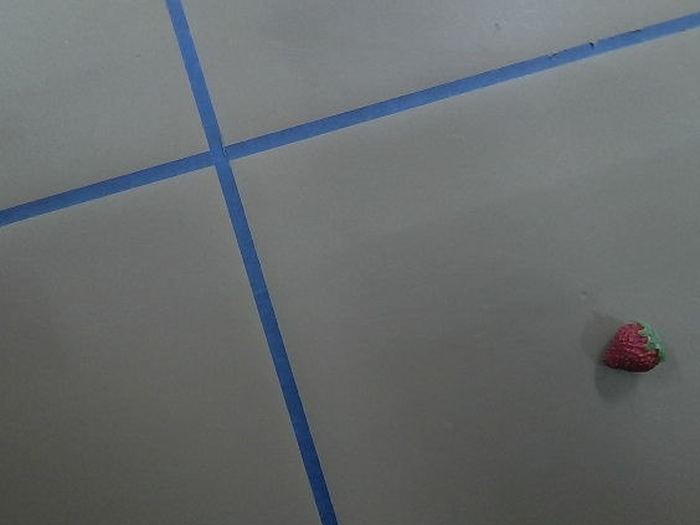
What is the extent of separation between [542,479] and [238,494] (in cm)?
19.9

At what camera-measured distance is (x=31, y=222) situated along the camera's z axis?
375 mm

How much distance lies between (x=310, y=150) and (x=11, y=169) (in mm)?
194

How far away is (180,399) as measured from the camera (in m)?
0.373

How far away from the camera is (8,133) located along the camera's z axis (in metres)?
0.377

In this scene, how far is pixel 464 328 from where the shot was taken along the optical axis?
1.256 ft

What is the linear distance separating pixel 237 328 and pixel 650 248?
283 mm

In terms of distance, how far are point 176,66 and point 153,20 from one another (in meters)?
0.035

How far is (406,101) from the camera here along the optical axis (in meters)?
0.389

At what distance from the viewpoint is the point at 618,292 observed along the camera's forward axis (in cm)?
38.8

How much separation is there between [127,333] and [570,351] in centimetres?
29.1

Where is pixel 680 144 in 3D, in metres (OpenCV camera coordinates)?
(0.229, -0.082, 0.395)

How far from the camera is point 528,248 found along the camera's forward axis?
0.387 m

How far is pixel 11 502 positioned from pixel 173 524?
0.334 ft

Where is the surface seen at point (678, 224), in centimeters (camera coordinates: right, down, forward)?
(22.5, -2.6, 39.2)

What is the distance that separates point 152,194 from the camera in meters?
0.379

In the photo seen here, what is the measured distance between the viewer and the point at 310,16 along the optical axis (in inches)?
15.33

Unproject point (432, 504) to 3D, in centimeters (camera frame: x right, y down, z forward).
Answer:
(5.4, 15.8, 37.6)
